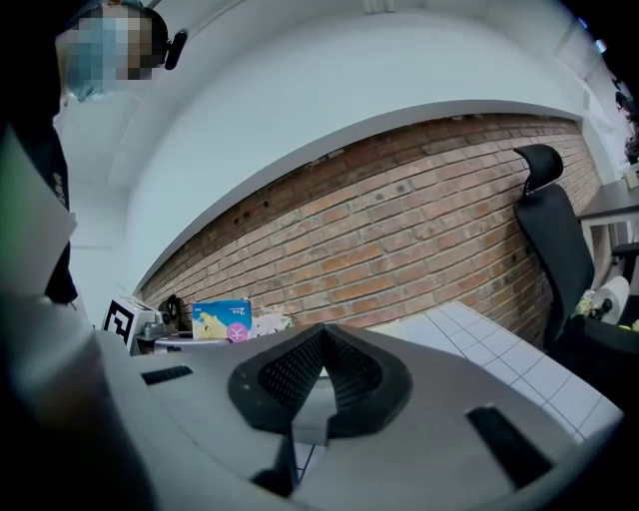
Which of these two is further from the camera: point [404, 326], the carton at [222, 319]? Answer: Point [404, 326]
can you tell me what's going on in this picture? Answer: it's a wide fisheye view from a gripper pointing over a white tiled surface toward a brick wall, with a masked person at the left and an office chair at the right.
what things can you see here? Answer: a black and grey gripper, a brick wall, a white tiled surface, a black office chair, a blue and yellow box, a black and white square marker and a person in a face mask.
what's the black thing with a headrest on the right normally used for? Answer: it's for sitting on, usually while working at a desk.
